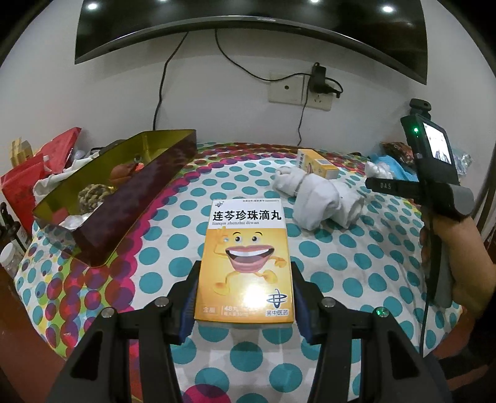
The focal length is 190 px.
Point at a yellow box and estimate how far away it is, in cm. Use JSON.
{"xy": [245, 283], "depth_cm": 9.1}
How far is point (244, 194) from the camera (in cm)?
28.3
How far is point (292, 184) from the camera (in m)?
0.261
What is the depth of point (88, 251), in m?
0.143
